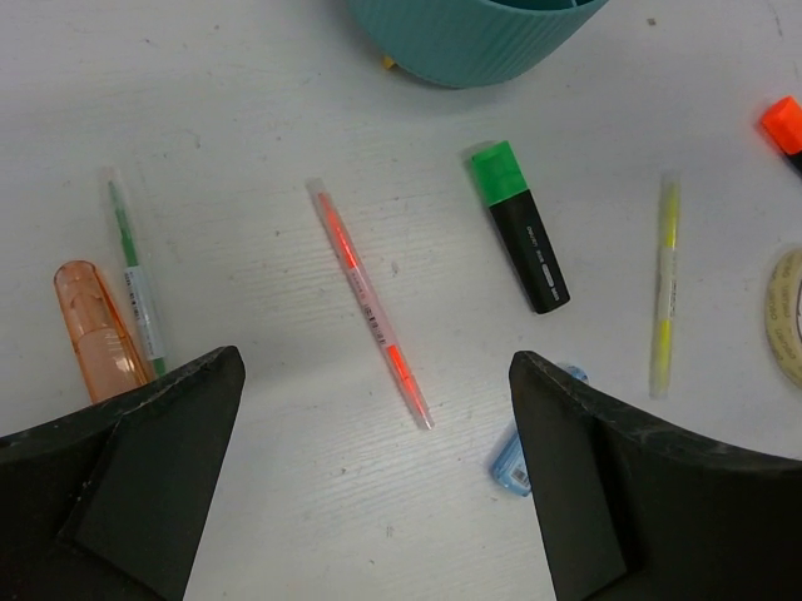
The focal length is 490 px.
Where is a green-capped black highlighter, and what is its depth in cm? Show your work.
Position in the image: (499, 178)
Opposite edges: (486, 149), (556, 307)
Apparent size = √((556 - 486)² + (307 - 149)²) = 173 px
Physical size ≈ 10.3 cm
Depth = focal length · physical size / apparent size = 490 · 10.3 / 173 = 29.2 cm
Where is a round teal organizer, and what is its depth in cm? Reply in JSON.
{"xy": [449, 43], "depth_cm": 23.5}
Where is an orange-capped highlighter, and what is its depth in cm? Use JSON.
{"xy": [109, 362], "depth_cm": 24.1}
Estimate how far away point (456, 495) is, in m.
0.292
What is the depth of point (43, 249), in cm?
24.6
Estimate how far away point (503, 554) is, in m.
0.297
